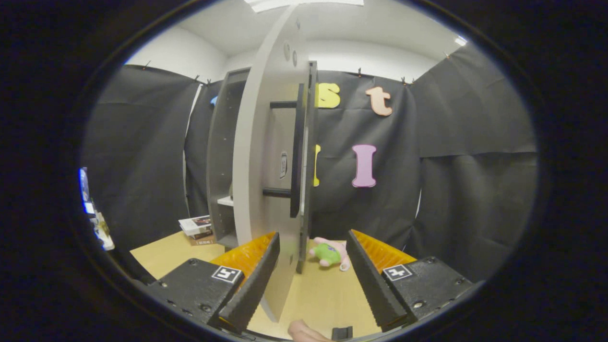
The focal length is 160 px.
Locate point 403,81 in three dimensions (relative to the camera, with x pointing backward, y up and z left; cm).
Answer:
(-95.0, 91.8, -85.9)

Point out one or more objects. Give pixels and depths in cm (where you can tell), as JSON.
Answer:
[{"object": "pale shelf", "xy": [225, 201], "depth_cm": 55.2}, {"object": "desk", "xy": [327, 296]}, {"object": "dark bar handle", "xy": [297, 151]}, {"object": "shoe cabinet", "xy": [224, 157], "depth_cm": 60.5}]

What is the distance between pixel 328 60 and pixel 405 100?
836 mm

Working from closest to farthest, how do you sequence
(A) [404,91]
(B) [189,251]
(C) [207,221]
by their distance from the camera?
(B) [189,251], (C) [207,221], (A) [404,91]

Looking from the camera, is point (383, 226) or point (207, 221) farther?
point (383, 226)

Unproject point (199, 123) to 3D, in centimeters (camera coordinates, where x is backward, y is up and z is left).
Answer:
(-103.6, 45.4, 85.8)

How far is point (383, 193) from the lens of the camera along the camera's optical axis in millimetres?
983

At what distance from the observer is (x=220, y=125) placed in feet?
1.793

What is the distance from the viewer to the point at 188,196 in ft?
3.325

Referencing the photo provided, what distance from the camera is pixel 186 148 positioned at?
1.016m

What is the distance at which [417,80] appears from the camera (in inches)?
31.41

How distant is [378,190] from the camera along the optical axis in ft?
3.239

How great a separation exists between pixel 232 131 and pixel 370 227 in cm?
110.2

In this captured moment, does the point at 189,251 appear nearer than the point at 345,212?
Yes

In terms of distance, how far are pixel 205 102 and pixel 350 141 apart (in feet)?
4.190

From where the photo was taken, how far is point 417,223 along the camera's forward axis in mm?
858

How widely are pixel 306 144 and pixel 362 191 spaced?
681 millimetres

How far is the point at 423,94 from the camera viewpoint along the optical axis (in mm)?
772
